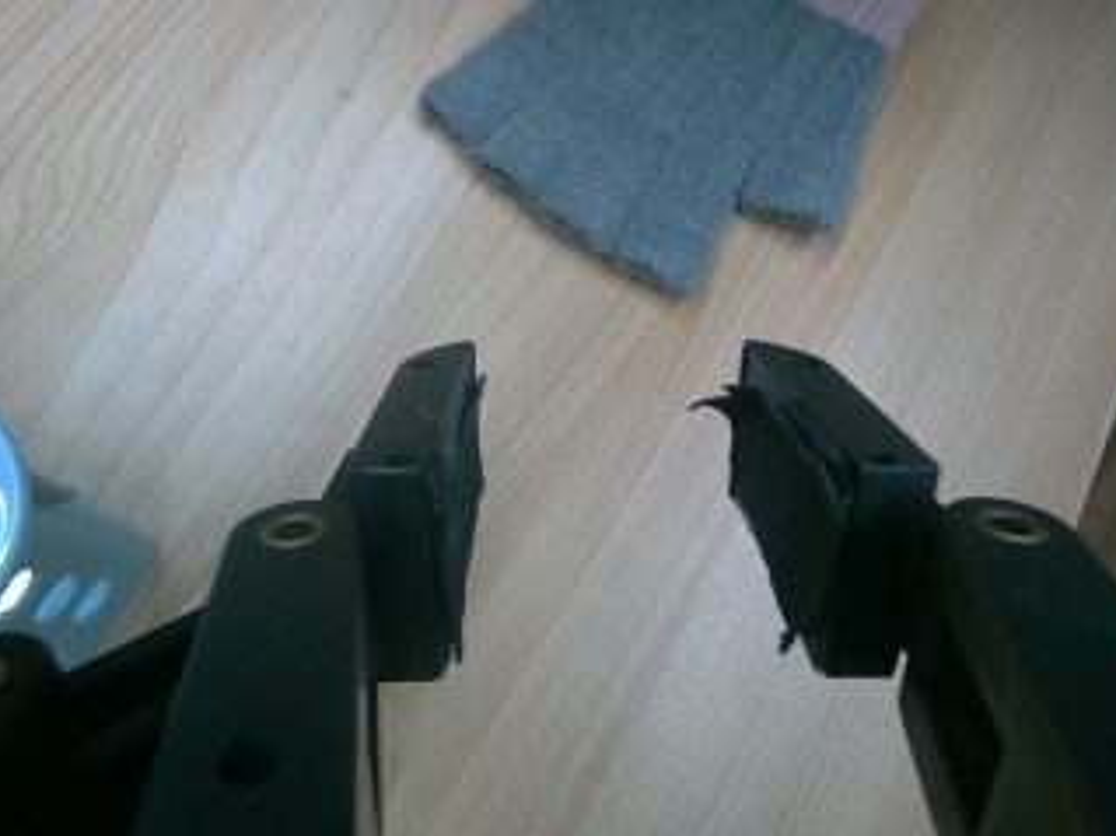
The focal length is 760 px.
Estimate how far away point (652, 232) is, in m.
0.20
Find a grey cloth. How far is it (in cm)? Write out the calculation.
Position in the image: (638, 110)
Edges: (467, 146), (858, 146)
Apparent size = 858 − 467 = 391 px
True size ≈ 11.5 cm
Distance = focal length × true size ÷ apparent size = 760 × 11.5 ÷ 391 = 22.4 cm
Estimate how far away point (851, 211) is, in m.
0.23
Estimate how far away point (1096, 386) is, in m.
0.22
